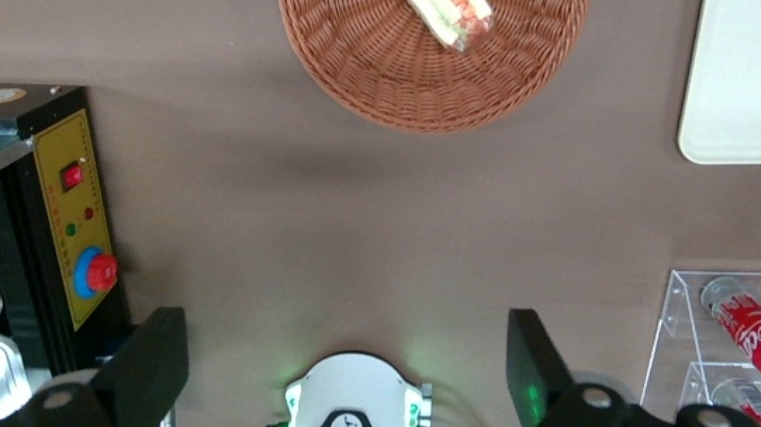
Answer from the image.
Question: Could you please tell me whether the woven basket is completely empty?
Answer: No, there is a clear-wrapped item in it.

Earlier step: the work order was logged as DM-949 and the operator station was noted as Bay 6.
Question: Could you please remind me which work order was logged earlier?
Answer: DM-949

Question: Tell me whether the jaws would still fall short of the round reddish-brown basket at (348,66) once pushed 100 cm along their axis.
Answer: no

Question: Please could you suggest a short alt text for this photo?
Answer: Robot gripper above a brown tabletop

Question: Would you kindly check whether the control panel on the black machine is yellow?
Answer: Yes, the panel is yellow.

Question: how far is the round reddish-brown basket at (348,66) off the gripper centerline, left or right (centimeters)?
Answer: About 3.1 cm left, I think.

